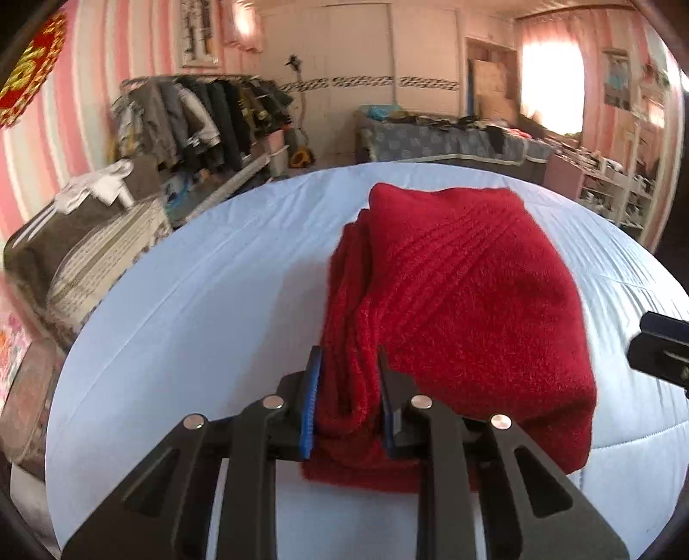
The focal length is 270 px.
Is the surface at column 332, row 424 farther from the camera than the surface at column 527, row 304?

no

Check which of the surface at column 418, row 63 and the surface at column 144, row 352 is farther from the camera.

surface at column 418, row 63

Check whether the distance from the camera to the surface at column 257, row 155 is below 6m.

yes

